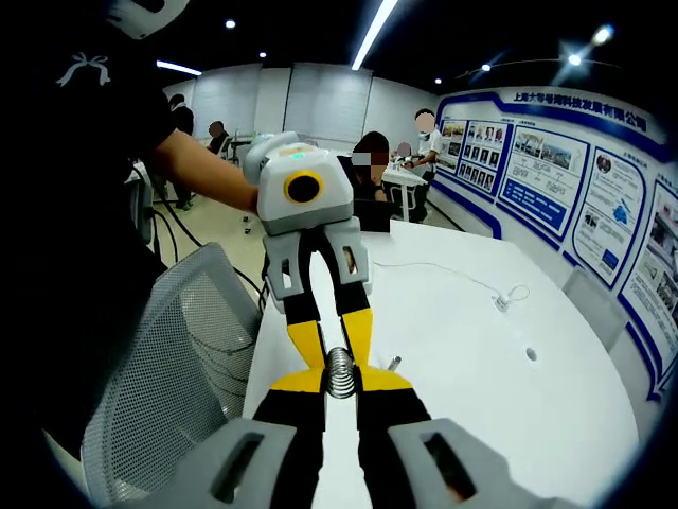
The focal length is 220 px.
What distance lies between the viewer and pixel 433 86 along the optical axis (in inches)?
133.55

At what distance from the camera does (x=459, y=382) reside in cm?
30.9

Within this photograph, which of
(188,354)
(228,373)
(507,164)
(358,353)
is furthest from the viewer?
(507,164)

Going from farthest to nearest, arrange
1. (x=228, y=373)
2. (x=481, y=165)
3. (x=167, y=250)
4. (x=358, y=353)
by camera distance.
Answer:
(x=481, y=165) > (x=167, y=250) > (x=228, y=373) > (x=358, y=353)

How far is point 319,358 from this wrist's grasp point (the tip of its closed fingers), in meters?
0.038

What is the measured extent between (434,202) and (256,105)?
4179 millimetres

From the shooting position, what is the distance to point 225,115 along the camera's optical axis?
342.1 cm

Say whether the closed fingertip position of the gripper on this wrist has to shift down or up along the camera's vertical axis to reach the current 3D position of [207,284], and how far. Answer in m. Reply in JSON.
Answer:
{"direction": "up", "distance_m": 0.029}

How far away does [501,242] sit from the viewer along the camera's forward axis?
96.8 centimetres

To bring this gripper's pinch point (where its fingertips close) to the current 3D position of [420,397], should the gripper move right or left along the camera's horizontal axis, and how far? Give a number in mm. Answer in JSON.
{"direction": "right", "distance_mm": 115}

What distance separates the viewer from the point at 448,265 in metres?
0.648

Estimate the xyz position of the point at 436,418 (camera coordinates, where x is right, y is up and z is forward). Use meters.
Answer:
(0.141, -0.233, 0.252)

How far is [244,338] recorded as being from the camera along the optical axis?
355mm

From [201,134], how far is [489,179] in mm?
5469

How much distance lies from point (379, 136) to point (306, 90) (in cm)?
377.1

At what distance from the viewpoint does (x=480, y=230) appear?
277.3cm

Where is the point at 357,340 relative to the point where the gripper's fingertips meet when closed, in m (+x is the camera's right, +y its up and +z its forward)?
(0.007, 0.003, 0.035)

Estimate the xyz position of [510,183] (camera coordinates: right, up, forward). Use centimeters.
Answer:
(207.7, 97.8, 207.3)

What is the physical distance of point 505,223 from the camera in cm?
222.5

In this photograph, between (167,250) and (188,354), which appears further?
(167,250)

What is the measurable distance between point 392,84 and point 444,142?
5.445 ft

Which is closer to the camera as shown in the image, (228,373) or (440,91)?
(228,373)

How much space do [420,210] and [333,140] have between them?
2652 mm

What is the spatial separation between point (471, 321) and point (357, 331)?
16.19 inches

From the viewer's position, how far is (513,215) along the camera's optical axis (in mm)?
2080

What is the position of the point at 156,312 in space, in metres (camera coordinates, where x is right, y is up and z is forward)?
(-0.226, -0.060, 0.195)
